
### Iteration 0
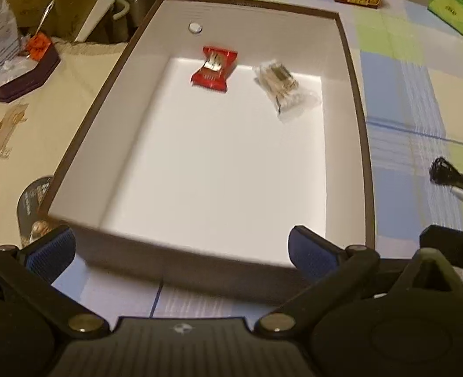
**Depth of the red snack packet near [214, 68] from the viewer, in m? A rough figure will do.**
0.46 metres

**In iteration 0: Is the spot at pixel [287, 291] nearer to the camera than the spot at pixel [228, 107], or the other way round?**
the spot at pixel [287, 291]

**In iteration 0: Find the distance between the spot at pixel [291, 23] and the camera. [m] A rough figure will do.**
0.42 metres


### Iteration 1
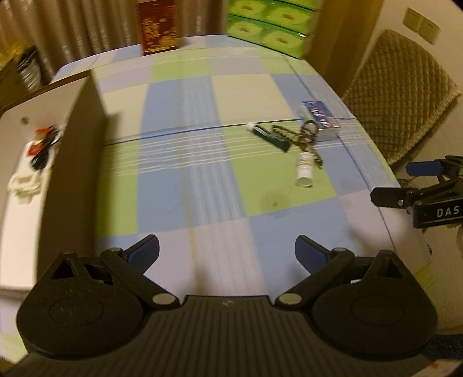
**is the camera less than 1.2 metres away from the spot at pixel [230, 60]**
yes

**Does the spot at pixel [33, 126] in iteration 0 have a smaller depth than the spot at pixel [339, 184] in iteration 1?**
no


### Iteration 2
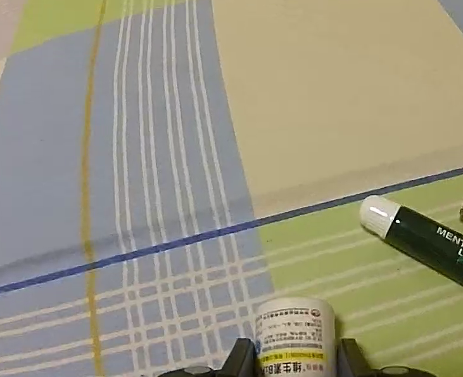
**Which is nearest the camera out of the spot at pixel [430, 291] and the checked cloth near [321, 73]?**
the spot at pixel [430, 291]

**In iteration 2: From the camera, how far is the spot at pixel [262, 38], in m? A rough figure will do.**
0.28 metres

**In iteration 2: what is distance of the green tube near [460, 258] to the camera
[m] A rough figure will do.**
0.17 metres

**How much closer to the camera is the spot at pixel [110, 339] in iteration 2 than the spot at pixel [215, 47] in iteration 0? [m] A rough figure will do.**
0.29 metres

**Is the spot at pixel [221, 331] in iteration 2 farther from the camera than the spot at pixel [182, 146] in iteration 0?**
no

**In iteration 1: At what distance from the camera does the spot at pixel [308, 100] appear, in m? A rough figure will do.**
0.45 metres

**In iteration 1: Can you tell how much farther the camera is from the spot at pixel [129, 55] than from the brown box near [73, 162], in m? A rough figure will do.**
0.32 metres

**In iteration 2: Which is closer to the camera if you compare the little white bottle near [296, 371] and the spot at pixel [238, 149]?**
the little white bottle near [296, 371]

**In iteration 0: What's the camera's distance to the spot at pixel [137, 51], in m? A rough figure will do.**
0.36 metres

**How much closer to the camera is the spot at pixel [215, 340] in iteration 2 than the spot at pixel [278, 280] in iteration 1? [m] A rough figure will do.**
0.07 metres

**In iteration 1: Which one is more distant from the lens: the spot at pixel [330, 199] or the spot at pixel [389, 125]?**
the spot at pixel [389, 125]

